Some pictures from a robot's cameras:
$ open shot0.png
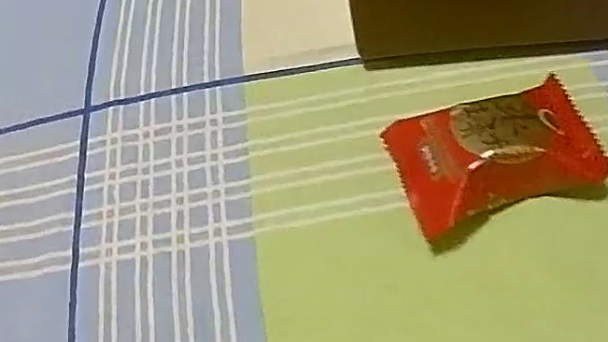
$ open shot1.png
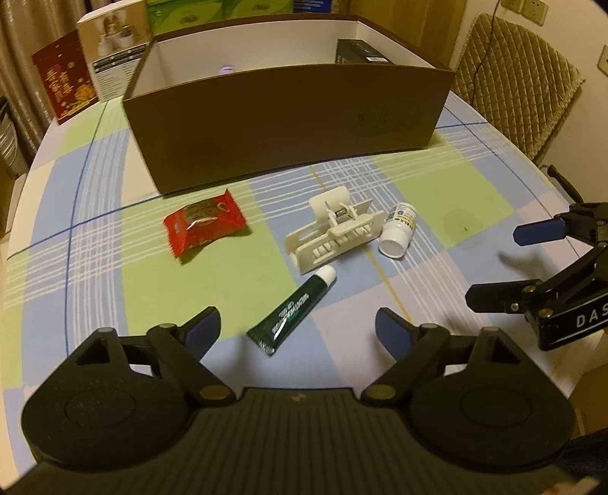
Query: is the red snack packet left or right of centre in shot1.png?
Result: Left.
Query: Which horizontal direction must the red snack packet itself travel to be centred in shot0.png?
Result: Left.
